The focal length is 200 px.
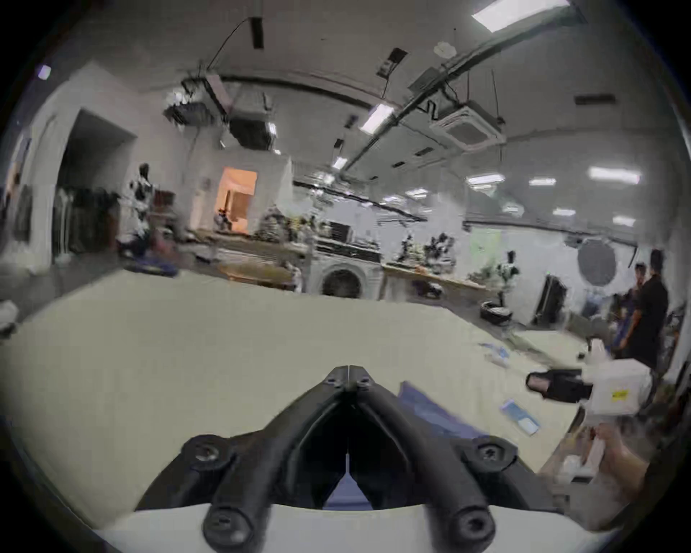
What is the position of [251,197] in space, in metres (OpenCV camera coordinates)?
(-2.909, -2.436, 5.571)

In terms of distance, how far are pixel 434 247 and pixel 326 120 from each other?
20.315 ft

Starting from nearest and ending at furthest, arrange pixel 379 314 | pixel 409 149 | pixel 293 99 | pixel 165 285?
pixel 165 285 → pixel 379 314 → pixel 293 99 → pixel 409 149

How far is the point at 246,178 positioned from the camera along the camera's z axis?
5387mm

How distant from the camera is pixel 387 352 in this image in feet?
2.184

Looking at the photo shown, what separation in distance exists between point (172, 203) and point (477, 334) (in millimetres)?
6374

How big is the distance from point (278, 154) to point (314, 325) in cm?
648.8

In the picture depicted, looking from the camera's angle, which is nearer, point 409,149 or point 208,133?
point 208,133

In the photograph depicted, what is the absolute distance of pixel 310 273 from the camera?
1.616m

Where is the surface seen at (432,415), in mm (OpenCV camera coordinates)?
(203, 324, 383)

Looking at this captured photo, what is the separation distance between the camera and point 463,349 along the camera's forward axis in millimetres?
767

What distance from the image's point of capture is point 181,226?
4452 millimetres

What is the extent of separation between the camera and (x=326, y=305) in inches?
39.93

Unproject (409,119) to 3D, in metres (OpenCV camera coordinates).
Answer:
(2.076, -5.163, 5.209)

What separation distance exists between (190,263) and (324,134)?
7.515 m

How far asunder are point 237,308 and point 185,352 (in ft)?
1.103

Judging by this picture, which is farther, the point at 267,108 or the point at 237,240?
the point at 267,108

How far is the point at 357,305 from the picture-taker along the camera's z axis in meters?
1.117

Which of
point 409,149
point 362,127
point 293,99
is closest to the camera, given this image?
point 362,127

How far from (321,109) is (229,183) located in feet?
13.291

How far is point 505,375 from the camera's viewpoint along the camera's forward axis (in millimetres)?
570

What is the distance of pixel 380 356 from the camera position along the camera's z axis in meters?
0.638

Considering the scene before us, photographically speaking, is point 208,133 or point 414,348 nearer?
point 414,348
